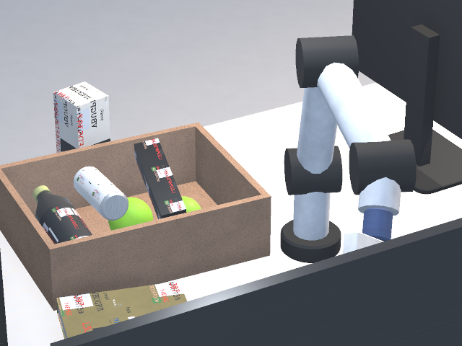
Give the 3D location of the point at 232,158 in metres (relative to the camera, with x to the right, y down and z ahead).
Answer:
(0.002, -0.026, 2.830)

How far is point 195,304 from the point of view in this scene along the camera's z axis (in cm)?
204.3

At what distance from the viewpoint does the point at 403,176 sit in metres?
2.385

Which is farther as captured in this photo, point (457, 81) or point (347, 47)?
point (457, 81)

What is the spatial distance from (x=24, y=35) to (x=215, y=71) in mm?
758

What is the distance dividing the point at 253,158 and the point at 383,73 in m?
0.307

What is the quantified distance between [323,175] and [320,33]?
317.9 centimetres

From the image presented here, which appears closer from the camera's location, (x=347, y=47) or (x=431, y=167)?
(x=347, y=47)

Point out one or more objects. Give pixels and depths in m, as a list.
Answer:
- can (100,193): 2.729 m

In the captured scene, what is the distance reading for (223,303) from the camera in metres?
2.054

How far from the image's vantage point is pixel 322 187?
2.693 m

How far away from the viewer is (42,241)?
259.3 cm

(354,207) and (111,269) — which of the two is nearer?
(111,269)

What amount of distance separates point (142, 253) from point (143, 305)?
105mm

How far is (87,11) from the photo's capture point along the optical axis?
5.980m

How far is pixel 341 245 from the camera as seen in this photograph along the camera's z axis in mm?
2803

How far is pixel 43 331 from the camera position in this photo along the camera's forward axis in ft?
8.441

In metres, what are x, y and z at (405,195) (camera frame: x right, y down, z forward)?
(0.324, 0.042, 2.955)
